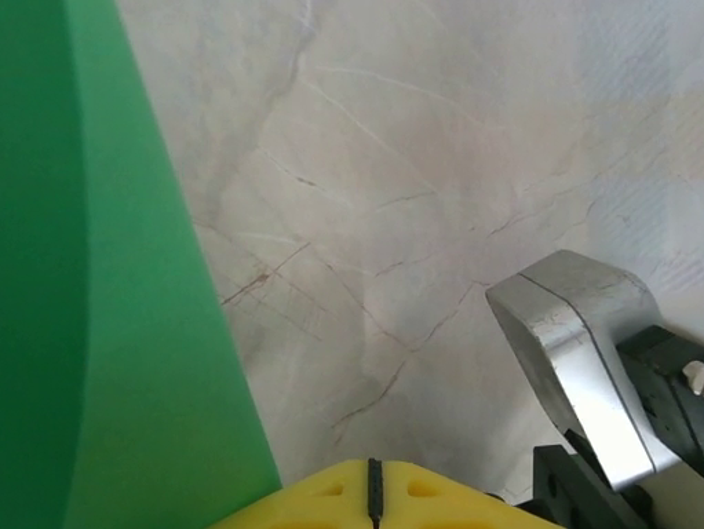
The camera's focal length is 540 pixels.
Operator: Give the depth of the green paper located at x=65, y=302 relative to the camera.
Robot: 61 mm.
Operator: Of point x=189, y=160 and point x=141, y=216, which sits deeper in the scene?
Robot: Point x=189, y=160.
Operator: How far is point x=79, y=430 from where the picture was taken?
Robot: 62 mm.
